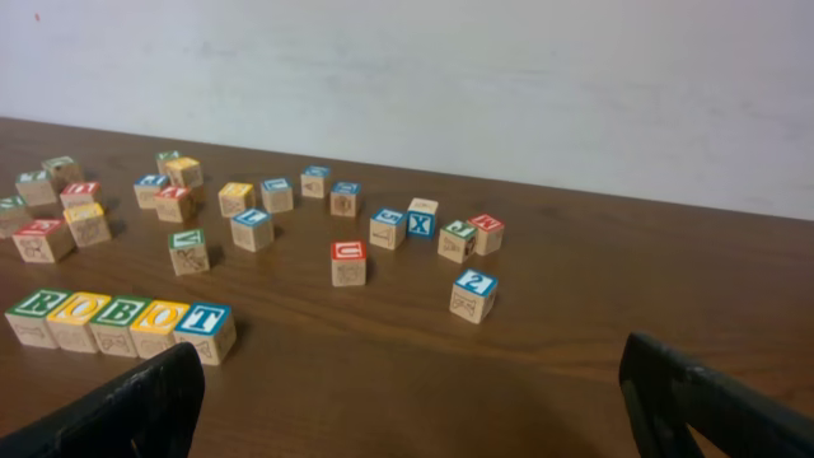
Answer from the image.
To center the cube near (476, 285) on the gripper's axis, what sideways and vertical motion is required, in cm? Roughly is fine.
Shift 6 centimeters right and 12 centimeters down.
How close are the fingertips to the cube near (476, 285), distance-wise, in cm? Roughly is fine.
Around 26 centimeters to the cube near (476, 285).
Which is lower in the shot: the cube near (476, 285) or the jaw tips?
In the shot, the jaw tips appear lower than the cube near (476, 285).
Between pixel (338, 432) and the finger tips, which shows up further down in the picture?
In the picture, pixel (338, 432) appears further down.
